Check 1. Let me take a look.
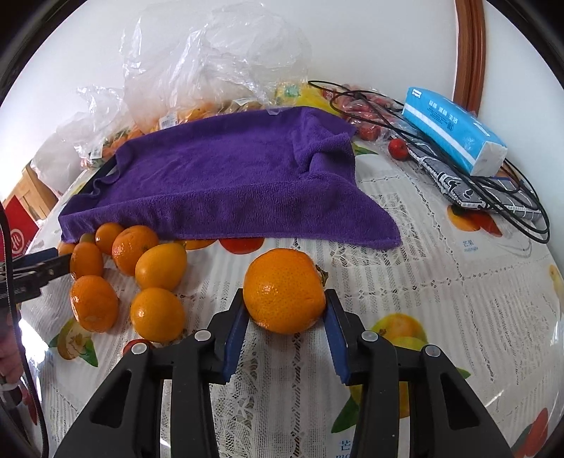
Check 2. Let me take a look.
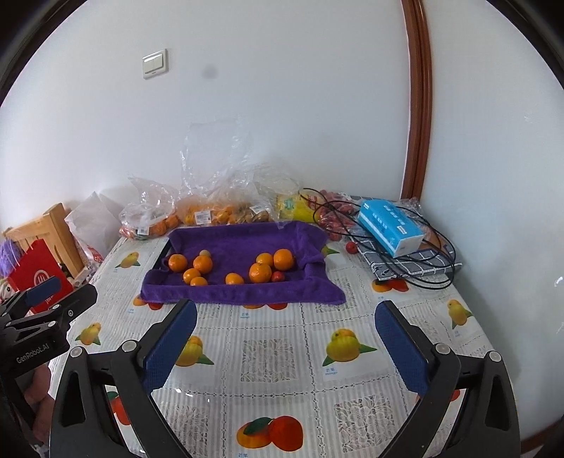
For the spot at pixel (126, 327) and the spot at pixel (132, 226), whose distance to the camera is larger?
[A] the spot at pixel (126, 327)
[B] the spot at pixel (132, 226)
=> B
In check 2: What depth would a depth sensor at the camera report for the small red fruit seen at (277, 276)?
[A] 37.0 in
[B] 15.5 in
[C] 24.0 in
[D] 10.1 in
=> B
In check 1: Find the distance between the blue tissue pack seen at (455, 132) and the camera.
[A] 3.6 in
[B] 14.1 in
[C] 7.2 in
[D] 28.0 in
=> C
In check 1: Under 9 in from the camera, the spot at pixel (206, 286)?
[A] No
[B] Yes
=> B
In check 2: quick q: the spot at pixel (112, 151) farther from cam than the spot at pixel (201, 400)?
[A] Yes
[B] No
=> A
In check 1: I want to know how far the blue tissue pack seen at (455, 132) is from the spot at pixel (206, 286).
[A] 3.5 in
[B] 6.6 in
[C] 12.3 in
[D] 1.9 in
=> C
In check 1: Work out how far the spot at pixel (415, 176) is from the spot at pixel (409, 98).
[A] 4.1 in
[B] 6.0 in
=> B
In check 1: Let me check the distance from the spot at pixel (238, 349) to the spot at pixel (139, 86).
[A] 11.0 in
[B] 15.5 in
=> B
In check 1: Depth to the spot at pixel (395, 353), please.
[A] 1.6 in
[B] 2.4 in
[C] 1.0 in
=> B
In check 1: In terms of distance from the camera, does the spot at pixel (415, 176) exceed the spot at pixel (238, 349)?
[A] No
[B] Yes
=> B
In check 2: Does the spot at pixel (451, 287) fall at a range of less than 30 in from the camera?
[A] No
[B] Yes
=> B
